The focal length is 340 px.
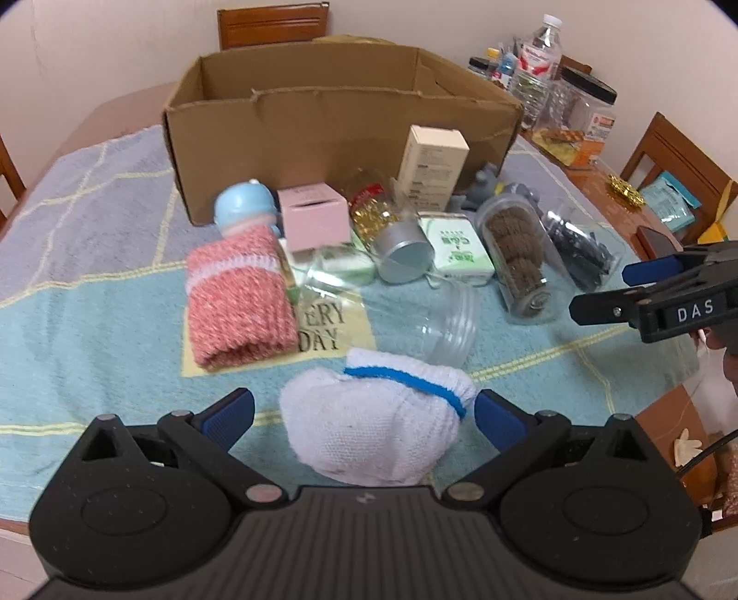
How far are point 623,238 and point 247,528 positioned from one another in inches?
17.90

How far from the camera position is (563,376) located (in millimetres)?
203

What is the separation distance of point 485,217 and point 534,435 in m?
0.20

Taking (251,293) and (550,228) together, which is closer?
(251,293)

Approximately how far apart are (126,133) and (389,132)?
42.5cm

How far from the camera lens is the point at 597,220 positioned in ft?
1.09

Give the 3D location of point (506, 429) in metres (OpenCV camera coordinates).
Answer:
(0.049, 0.042, 0.108)

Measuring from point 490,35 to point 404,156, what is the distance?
140.1 centimetres

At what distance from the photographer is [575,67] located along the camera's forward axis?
0.86 metres

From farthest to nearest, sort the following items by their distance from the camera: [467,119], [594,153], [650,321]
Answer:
1. [594,153]
2. [467,119]
3. [650,321]

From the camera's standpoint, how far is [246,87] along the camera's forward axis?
1.106 feet

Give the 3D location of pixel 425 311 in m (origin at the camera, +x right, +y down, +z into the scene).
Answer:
(0.040, 0.001, 0.227)

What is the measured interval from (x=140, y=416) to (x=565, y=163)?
565mm

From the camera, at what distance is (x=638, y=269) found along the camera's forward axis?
0.21m

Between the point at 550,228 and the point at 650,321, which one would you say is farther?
the point at 550,228

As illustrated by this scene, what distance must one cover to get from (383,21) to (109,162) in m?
1.17

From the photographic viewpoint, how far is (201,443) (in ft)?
0.25

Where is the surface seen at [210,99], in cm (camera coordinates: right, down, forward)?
(-19.0, -25.7, 33.3)

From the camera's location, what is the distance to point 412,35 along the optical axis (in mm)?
1021

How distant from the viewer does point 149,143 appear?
1.120ft

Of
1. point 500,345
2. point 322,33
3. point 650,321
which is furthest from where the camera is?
point 322,33

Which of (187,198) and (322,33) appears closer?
(187,198)

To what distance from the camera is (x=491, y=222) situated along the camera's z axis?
0.24m
